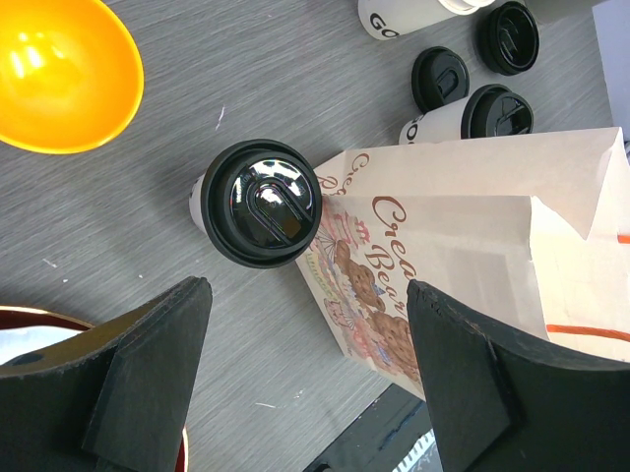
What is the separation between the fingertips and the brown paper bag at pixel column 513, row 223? 9.2 centimeters
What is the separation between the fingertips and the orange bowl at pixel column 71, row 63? 26.1 centimeters
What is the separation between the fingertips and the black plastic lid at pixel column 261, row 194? 11.9 centimeters
